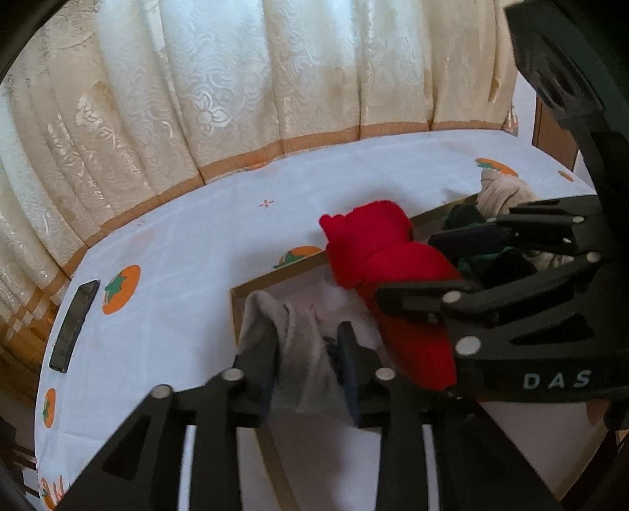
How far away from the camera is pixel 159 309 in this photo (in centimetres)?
21.3

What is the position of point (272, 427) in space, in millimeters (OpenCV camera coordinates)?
(-22, 99, 126)

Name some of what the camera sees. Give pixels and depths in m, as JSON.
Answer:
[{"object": "grey rolled garment", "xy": [291, 337], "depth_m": 0.109}]

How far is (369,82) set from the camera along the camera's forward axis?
0.330 metres

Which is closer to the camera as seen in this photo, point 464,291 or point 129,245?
point 464,291

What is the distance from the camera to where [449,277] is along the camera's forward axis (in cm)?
11.4

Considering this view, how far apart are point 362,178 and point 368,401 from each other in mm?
300

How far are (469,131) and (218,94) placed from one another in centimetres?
56.1

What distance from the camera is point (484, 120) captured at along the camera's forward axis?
1.371 ft

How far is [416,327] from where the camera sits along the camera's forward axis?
11.2 centimetres

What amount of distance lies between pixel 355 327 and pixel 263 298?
0.066m

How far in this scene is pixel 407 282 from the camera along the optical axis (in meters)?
0.104

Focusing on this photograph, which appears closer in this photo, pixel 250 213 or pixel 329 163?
pixel 250 213

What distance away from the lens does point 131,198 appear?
0.359 m

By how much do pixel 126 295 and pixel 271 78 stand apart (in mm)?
385

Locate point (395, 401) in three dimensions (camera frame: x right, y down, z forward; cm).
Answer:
(2.8, 4.2, 6.3)

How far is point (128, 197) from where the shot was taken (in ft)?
1.163

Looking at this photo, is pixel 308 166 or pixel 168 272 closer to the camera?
pixel 168 272
